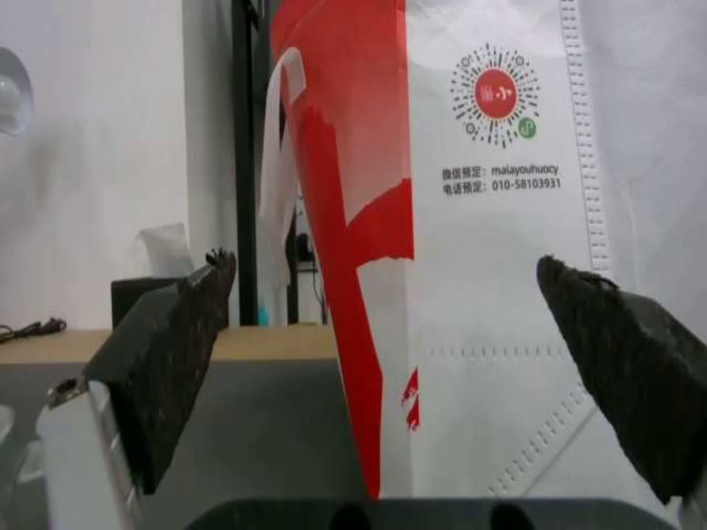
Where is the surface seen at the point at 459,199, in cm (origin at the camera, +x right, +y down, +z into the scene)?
(5.2, -2.4, 18.0)

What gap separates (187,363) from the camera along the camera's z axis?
9.1 cm

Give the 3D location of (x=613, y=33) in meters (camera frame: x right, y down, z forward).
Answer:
(0.134, -0.090, 0.185)

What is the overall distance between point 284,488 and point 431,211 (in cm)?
20.8

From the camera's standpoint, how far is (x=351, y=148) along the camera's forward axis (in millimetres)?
212

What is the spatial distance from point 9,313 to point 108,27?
23.09 inches

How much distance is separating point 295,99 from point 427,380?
170mm

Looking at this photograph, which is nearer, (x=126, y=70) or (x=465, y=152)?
(x=465, y=152)

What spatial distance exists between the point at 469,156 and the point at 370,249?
6.3 centimetres

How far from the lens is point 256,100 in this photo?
2.895ft

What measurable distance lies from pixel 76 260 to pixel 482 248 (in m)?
1.03

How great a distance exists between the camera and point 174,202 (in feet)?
2.82

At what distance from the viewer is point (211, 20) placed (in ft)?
3.17

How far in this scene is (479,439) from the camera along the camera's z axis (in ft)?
0.57

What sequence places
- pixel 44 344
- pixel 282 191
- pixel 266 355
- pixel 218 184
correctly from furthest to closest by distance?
pixel 218 184
pixel 44 344
pixel 266 355
pixel 282 191

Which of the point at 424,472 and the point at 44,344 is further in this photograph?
the point at 44,344

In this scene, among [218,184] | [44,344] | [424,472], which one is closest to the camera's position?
[424,472]

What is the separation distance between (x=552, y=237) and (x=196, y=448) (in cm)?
32.8

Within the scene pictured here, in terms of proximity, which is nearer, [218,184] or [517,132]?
[517,132]

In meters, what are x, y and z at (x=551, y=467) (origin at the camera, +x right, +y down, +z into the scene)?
(0.092, 0.072, 0.168)

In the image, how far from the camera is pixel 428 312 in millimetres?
180

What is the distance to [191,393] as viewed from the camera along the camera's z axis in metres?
0.09

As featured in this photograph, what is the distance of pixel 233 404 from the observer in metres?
0.42
